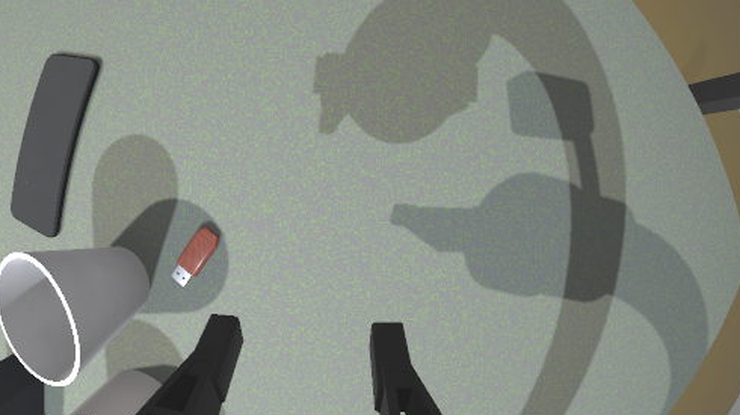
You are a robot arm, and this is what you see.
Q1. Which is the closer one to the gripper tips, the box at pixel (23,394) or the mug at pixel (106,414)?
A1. the mug

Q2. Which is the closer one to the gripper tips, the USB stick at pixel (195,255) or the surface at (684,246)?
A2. the USB stick at pixel (195,255)

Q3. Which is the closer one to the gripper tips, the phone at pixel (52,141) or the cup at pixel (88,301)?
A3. the cup

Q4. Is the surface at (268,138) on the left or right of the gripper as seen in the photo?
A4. left

